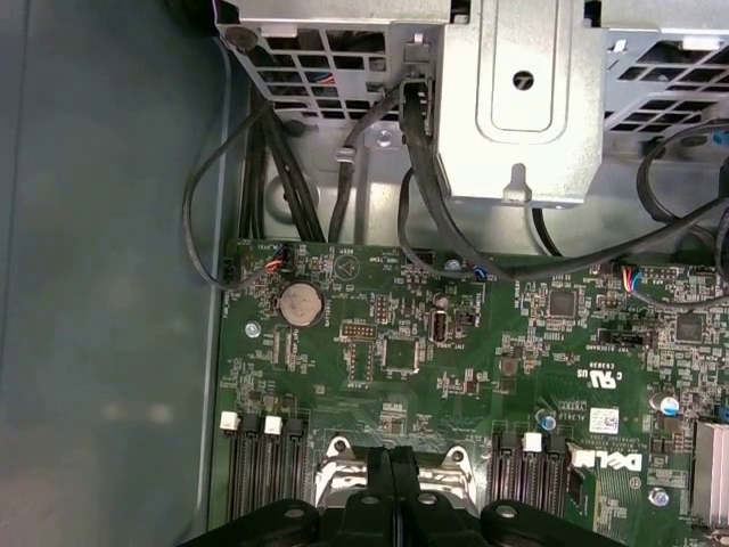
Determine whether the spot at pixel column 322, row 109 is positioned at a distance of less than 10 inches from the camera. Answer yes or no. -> yes
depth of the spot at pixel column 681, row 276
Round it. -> approx. 8 inches
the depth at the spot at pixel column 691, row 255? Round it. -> approx. 9 inches
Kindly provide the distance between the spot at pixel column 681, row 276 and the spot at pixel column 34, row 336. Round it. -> approx. 10 inches
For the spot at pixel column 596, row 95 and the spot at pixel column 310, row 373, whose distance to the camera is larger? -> the spot at pixel column 310, row 373
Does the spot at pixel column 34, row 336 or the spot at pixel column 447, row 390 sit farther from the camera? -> the spot at pixel column 447, row 390
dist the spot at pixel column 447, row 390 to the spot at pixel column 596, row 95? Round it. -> approx. 5 inches
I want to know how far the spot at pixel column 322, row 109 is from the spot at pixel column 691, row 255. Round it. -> approx. 8 inches
